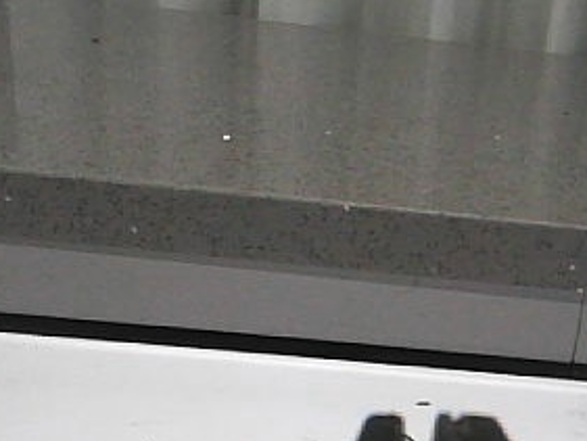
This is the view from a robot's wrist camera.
How far off is the point at 423,30 from the point at 241,184?
a) 517 mm
b) 241 mm
a)
Report the depth value at the point at 214,368.
a) 580 mm
b) 292 mm
a)
Is the point at 331,243 more distant from the camera than 1000 mm?
a) Yes
b) No
b)
Check whether the distance from the camera to the point at 241,184 is below 1000 mm.
a) No
b) Yes
b)
